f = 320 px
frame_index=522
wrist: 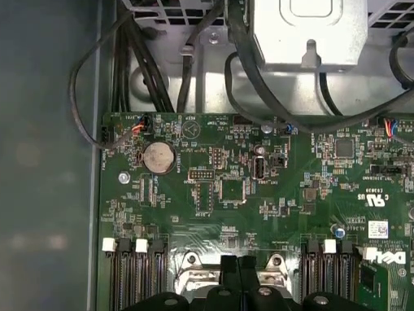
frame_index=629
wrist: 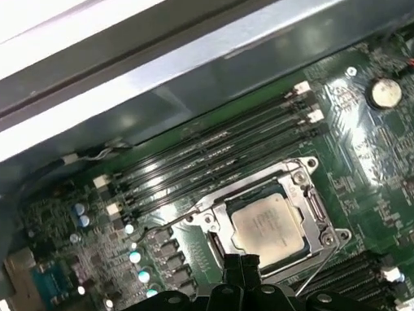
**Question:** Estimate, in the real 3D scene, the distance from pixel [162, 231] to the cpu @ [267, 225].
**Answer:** Roughly 7.3 cm

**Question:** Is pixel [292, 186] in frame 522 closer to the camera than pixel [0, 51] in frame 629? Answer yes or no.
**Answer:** Yes

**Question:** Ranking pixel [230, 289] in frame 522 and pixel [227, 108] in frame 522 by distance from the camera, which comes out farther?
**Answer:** Pixel [227, 108] in frame 522

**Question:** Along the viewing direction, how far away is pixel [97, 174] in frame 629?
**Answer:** Roughly 23.5 cm

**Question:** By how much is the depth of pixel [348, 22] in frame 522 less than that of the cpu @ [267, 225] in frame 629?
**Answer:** 8.9 cm

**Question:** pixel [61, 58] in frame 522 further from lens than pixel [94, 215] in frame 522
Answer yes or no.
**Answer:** No

